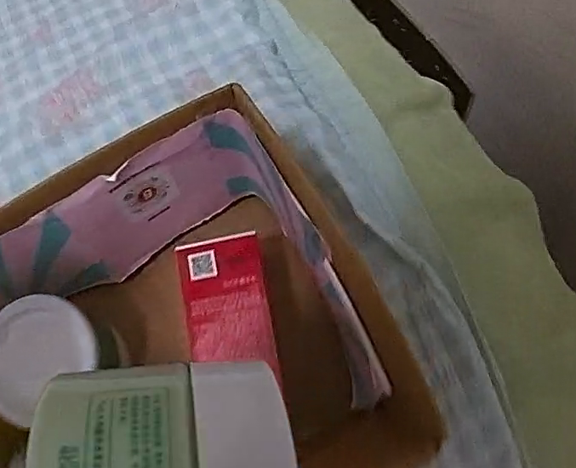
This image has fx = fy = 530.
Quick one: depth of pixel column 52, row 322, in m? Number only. 0.234
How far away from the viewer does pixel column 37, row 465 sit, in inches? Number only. 2.8
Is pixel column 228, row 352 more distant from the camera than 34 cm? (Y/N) N
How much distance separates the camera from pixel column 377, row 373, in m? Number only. 0.190
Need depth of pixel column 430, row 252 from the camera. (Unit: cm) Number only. 28.4
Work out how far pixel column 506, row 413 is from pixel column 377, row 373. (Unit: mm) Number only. 112
